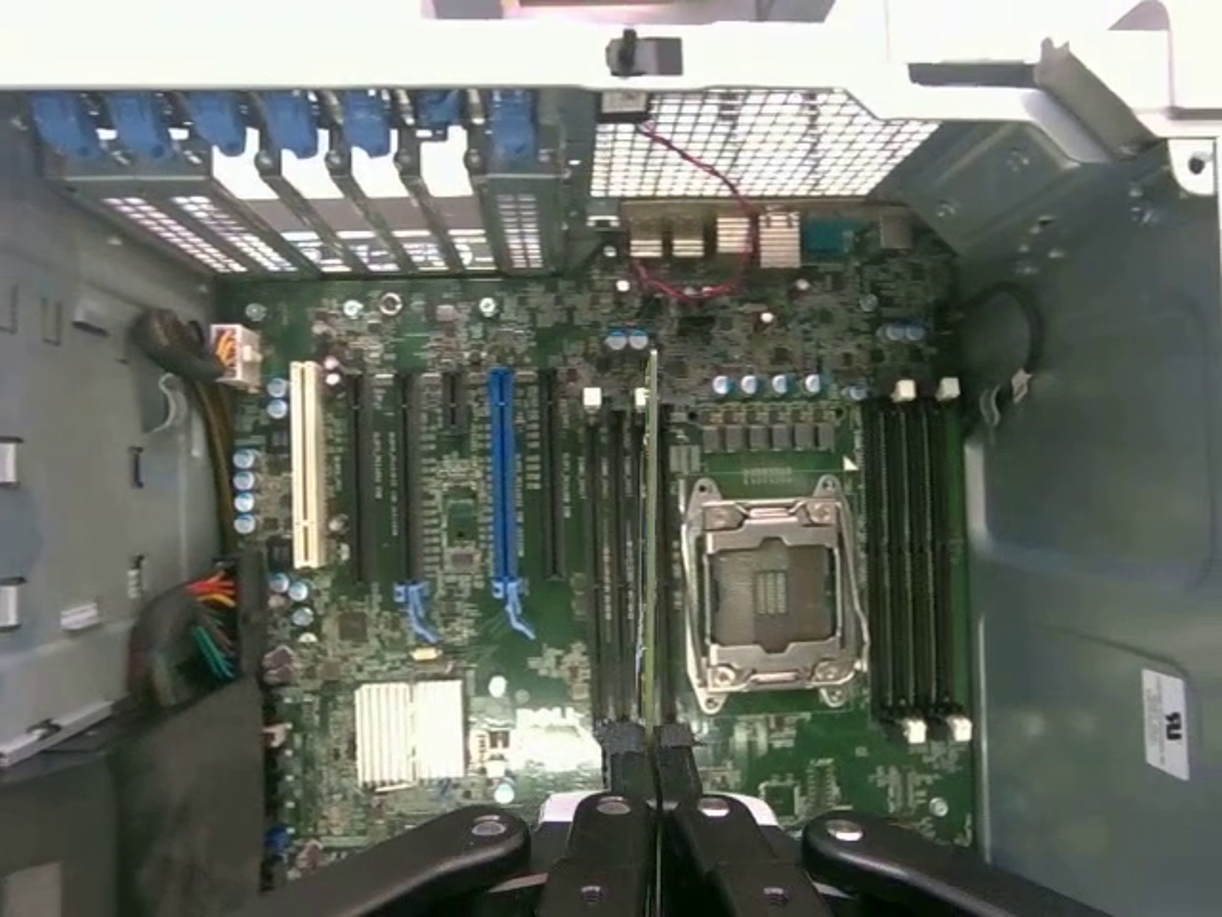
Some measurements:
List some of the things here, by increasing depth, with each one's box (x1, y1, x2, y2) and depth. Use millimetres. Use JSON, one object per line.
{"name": "blue expansion slot", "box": [29, 92, 103, 160], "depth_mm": 203}
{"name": "blue expansion slot", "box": [103, 92, 176, 160], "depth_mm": 204}
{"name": "blue expansion slot", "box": [340, 90, 391, 159], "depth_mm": 210}
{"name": "blue expansion slot", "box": [393, 583, 439, 644], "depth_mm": 311}
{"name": "white expansion slot", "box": [290, 361, 327, 567], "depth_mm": 312}
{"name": "blue expansion slot", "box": [489, 367, 535, 640], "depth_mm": 314}
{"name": "black RAM slot", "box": [395, 374, 424, 583], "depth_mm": 319}
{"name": "black RAM slot", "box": [346, 374, 378, 585], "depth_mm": 320}
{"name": "black RAM slot", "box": [441, 371, 468, 434], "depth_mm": 321}
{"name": "black RAM slot", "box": [538, 369, 565, 581], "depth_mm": 324}
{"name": "green motherboard", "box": [223, 231, 974, 875], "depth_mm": 329}
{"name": "black RAM slot", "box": [607, 411, 634, 718], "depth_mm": 329}
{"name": "black RAM slot", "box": [655, 405, 682, 724], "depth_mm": 330}
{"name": "black RAM slot", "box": [582, 420, 613, 722], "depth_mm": 331}
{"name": "black RAM slot", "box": [863, 403, 895, 718], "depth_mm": 335}
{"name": "black RAM slot", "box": [884, 405, 915, 713], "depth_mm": 336}
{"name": "black RAM slot", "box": [901, 403, 938, 714], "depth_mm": 338}
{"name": "black RAM slot", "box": [928, 405, 959, 711], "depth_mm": 338}

